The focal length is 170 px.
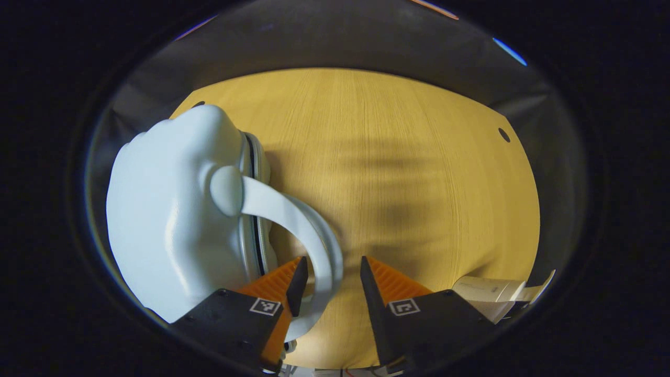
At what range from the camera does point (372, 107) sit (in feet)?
0.878

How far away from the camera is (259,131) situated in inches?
9.54

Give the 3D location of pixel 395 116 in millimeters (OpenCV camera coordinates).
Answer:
(110, -159, 264)

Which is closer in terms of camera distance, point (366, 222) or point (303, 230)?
point (303, 230)

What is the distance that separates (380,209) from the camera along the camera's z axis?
8.30 inches

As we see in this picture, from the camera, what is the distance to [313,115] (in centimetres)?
25.5

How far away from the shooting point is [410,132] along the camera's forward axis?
25.4 centimetres

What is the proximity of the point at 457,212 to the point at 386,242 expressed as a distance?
13.6 cm

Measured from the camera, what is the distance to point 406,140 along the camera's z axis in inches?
9.76

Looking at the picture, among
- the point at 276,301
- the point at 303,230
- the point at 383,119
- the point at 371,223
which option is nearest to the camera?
the point at 276,301

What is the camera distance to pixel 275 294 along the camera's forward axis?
7.4 centimetres

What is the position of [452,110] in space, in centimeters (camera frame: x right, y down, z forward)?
(28.6, -22.8, 28.8)

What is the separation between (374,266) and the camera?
11.8cm

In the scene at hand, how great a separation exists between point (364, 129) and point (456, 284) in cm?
31.7

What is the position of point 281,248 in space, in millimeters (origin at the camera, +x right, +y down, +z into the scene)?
(-65, 76, 184)

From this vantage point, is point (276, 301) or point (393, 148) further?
point (393, 148)

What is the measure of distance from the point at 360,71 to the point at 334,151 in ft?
0.942

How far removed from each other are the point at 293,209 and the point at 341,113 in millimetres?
226

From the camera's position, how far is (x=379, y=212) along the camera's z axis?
8.26 inches

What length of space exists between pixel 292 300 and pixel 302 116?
28.4 cm

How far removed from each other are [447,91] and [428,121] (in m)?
0.224

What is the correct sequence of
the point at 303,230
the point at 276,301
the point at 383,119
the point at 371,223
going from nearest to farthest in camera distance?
the point at 276,301, the point at 303,230, the point at 371,223, the point at 383,119
